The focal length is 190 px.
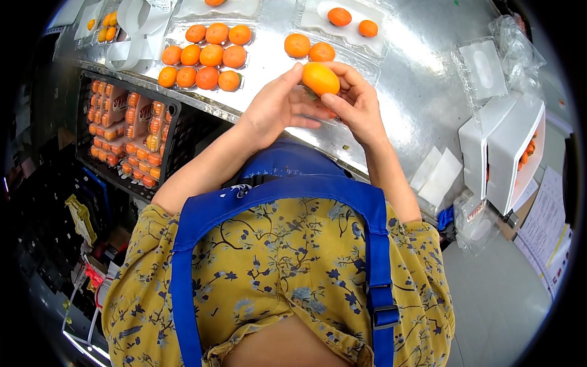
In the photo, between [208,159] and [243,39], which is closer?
[208,159]

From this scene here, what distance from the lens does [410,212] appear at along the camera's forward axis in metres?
0.270

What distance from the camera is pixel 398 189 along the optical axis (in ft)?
0.861

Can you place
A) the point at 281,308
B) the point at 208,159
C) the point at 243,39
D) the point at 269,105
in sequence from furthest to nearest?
the point at 243,39 > the point at 208,159 > the point at 269,105 > the point at 281,308

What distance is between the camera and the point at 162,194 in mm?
237

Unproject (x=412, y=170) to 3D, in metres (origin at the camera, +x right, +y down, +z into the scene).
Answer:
(0.376, -0.034, 0.493)

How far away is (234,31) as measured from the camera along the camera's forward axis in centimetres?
27.7

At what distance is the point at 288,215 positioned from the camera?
196mm

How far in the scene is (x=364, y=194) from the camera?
19.7 centimetres

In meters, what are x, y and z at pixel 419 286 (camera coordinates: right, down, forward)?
(0.150, 0.121, 0.156)

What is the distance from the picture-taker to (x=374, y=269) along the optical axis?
0.144 meters

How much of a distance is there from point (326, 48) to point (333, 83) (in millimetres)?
181

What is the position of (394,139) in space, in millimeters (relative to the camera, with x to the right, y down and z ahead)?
(282, -115, 446)

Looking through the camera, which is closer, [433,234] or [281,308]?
[281,308]

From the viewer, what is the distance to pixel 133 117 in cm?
38.0

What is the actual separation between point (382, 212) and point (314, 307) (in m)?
0.121

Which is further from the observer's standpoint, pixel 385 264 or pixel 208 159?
pixel 208 159

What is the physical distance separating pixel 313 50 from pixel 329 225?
32.9cm

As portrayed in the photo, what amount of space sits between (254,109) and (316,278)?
19.1cm

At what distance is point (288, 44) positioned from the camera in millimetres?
298

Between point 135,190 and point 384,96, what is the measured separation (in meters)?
0.759

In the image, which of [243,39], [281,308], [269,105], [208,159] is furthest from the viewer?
[243,39]

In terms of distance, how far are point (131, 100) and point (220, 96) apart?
0.932 ft
